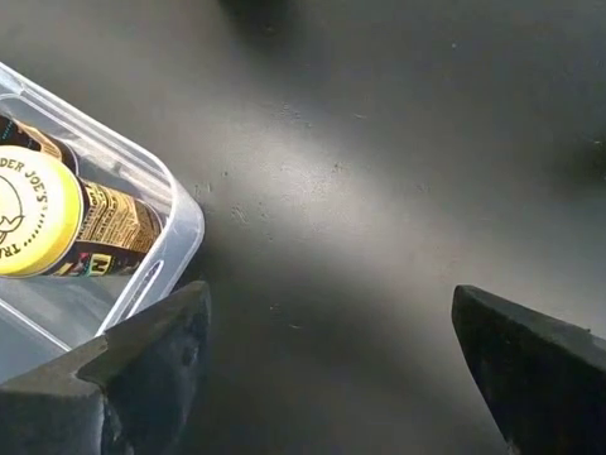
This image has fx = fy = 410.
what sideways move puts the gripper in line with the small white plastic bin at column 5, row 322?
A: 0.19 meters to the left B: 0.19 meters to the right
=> A
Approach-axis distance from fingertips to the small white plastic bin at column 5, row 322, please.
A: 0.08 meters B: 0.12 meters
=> B
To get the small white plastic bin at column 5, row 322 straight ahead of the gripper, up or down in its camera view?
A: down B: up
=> A
